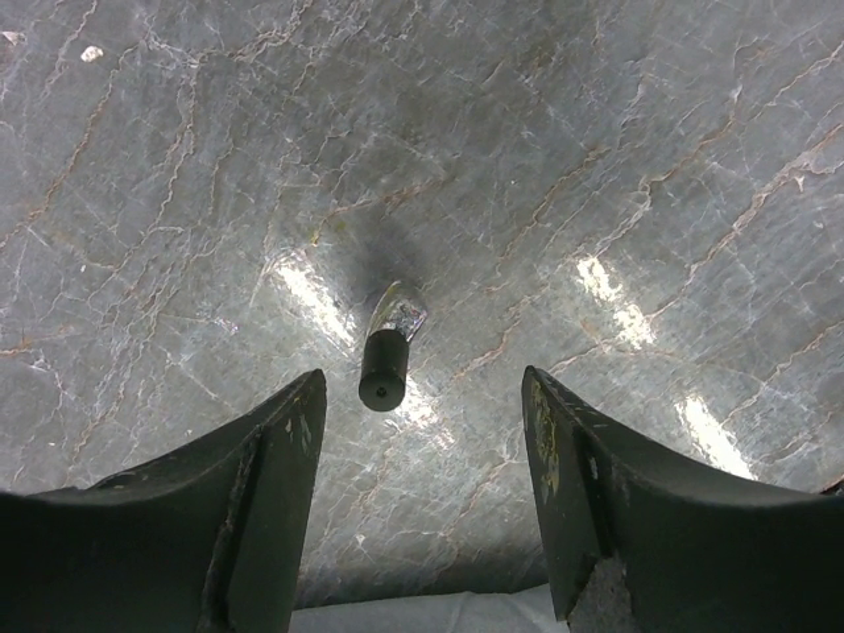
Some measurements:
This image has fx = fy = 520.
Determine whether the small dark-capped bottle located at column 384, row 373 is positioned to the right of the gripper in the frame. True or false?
False.
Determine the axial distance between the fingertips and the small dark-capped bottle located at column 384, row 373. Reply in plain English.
Counting only the direction the gripper points, the small dark-capped bottle located at column 384, row 373 is ahead of the jaw tips by 6 mm.
